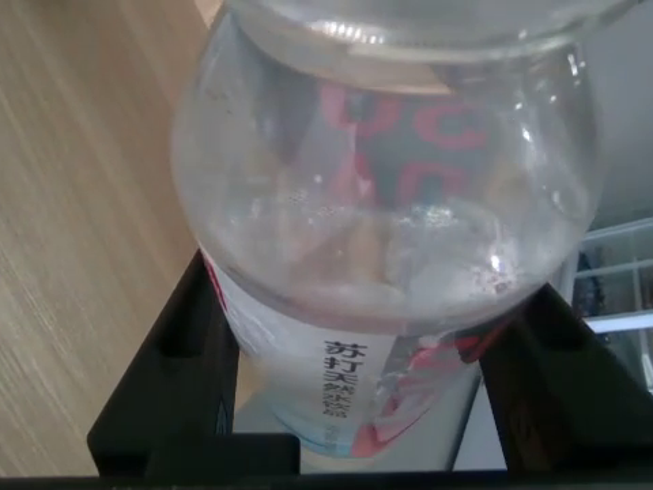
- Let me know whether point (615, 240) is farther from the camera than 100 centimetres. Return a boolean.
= true
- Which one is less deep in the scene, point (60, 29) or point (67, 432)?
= point (67, 432)
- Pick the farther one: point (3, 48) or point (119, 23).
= point (119, 23)
